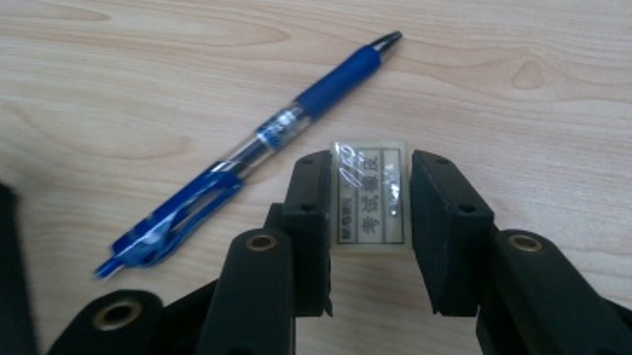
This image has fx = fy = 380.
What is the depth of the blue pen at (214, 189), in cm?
14.6
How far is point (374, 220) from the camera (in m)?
0.102
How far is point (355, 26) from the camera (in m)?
0.172
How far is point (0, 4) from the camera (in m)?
0.206
